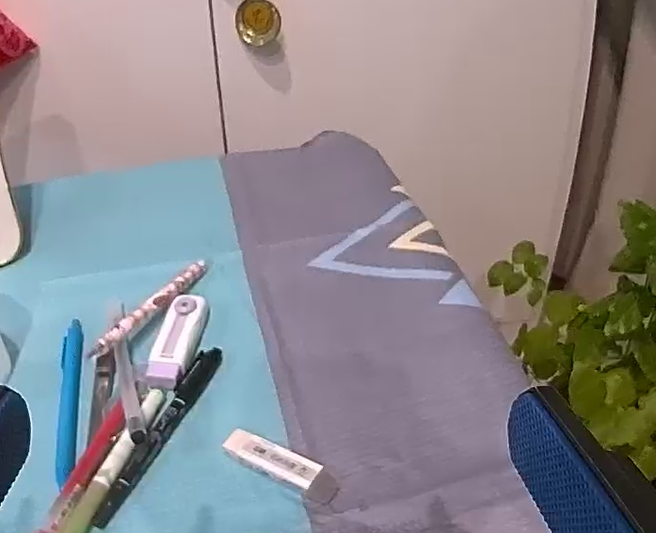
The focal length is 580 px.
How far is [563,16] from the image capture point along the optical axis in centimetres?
71.5

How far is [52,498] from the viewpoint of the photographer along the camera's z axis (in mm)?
272

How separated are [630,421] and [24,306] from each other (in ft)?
1.76

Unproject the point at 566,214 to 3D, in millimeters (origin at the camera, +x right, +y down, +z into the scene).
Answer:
(406, -82, 925)

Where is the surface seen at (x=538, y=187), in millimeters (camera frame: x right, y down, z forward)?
(338, -120, 877)

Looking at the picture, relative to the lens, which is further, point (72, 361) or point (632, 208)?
point (632, 208)

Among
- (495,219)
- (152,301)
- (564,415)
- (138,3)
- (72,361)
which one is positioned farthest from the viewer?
(495,219)

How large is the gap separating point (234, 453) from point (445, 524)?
0.12 meters

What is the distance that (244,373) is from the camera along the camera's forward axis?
1.164ft

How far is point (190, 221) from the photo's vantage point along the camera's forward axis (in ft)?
1.61

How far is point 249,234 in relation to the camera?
47.5 centimetres

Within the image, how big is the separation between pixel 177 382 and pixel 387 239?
8.22 inches

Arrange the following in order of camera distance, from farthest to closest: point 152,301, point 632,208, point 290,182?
point 290,182 > point 632,208 > point 152,301

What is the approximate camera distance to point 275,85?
28.44 inches

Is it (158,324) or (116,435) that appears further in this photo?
(158,324)

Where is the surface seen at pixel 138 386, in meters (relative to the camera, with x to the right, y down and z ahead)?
(-0.115, 0.076, 0.340)

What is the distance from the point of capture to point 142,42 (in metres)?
0.66

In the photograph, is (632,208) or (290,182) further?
(290,182)

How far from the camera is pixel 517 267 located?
27.95 inches

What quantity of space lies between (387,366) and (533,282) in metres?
0.39

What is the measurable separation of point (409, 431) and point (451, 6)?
580 mm

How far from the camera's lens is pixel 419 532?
0.861 feet

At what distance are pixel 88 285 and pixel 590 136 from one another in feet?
2.51
